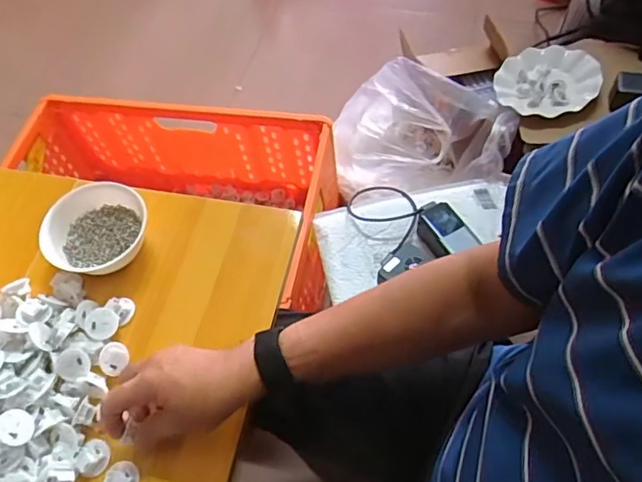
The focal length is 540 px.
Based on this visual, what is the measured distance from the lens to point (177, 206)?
62.7cm

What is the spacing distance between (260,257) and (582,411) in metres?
0.413

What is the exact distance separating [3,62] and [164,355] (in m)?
1.517

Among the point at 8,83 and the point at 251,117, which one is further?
the point at 8,83

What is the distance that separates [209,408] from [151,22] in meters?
1.534

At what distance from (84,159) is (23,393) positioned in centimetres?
75.3

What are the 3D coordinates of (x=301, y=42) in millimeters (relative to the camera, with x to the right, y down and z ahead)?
(-64, -638, 1726)

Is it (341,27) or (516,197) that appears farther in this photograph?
(341,27)

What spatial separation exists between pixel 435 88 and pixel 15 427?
79.3 cm

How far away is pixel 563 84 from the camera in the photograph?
93.1cm

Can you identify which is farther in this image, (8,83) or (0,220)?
(8,83)

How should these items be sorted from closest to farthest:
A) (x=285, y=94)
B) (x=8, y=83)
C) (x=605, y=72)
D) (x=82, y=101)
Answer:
(x=605, y=72)
(x=82, y=101)
(x=8, y=83)
(x=285, y=94)

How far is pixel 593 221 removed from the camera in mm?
314

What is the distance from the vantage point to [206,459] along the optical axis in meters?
0.518

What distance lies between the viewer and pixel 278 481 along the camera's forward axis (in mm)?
936

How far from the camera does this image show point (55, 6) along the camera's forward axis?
5.326ft

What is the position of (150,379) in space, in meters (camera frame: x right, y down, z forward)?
(-0.150, 0.121, 0.472)

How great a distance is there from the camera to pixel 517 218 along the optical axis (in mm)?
399

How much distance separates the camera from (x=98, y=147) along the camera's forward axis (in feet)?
3.762

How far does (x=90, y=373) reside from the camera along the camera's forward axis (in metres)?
0.534

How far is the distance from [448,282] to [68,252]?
426 millimetres

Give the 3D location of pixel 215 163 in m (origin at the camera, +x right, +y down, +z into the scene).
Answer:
(-0.227, -0.167, 1.162)

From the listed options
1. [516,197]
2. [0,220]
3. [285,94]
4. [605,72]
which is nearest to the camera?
[516,197]
